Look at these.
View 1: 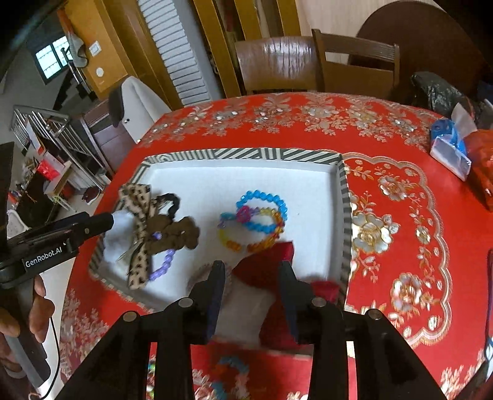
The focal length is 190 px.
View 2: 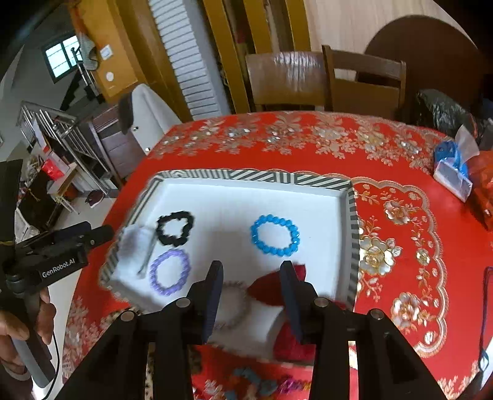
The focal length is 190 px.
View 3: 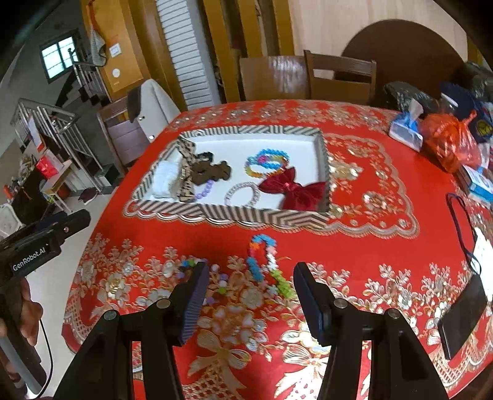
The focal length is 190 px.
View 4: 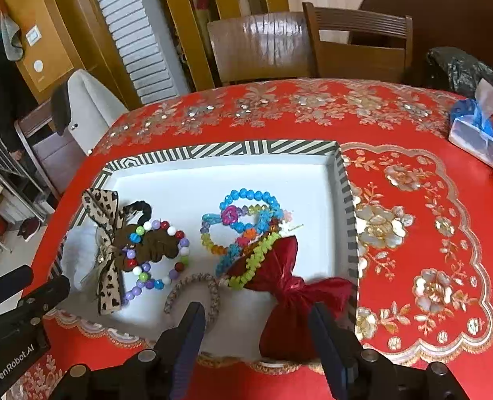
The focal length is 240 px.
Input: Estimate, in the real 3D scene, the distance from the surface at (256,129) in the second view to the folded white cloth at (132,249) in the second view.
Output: 14.1 inches.
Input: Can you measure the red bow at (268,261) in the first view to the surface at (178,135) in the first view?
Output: 14.2 inches.
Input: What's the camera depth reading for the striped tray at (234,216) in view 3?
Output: 10.5 inches.
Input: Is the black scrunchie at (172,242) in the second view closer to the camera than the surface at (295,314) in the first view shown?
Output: No.
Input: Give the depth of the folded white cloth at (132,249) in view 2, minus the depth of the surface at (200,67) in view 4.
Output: -26.3 inches.
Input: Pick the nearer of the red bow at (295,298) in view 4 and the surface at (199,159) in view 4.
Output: The red bow at (295,298) in view 4.
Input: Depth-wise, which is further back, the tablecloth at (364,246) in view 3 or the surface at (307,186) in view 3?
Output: The surface at (307,186) in view 3.
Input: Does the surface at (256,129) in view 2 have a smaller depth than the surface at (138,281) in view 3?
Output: No.
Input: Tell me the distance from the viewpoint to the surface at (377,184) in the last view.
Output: 10.2 inches.
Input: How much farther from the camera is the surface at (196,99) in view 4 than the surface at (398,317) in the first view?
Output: 14.4 inches.
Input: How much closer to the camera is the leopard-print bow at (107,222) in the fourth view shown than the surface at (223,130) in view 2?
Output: 7.8 inches.
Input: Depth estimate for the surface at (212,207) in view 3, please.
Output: 10.3 inches.
